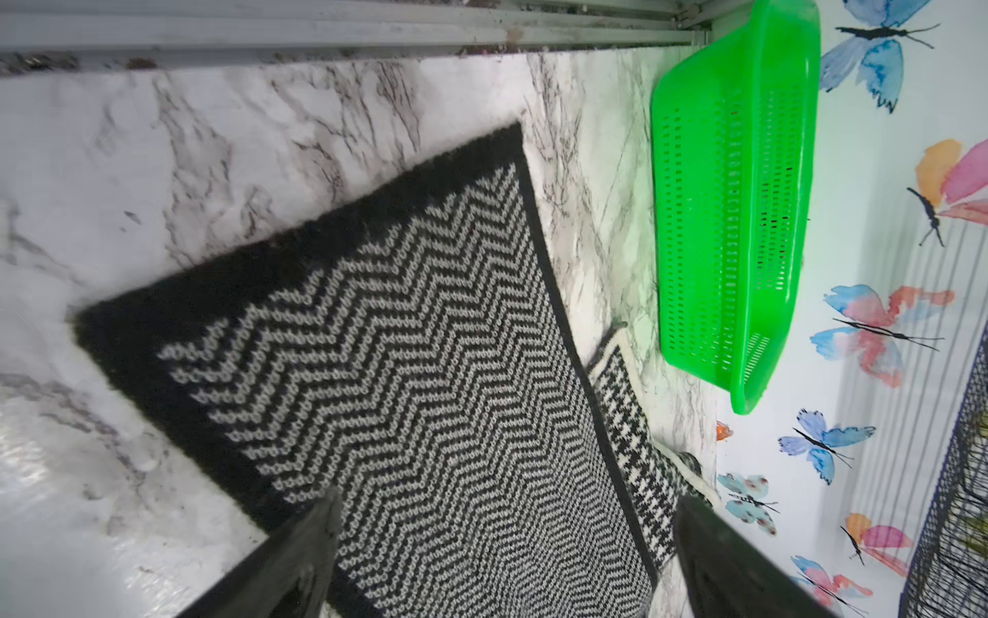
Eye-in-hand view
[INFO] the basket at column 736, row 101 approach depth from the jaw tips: 10 inches
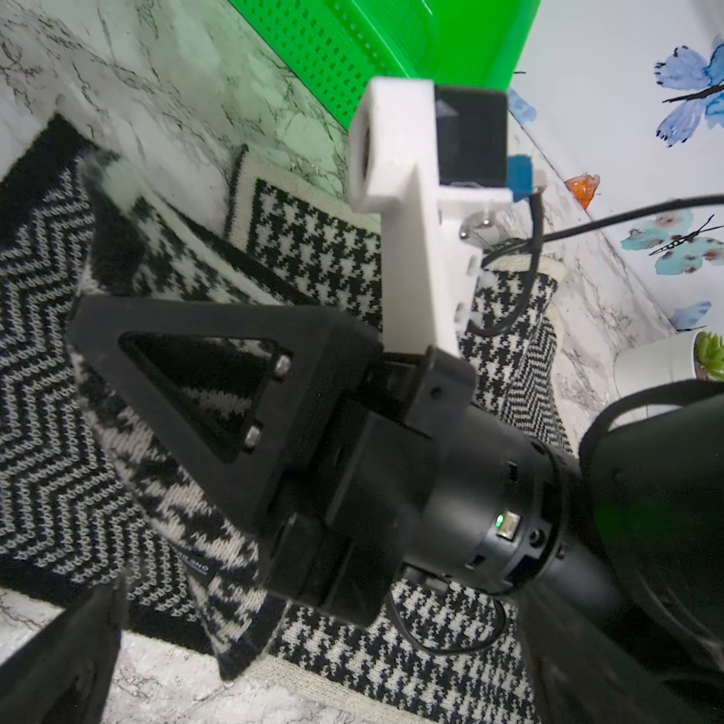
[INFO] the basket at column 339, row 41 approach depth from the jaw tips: 11 inches
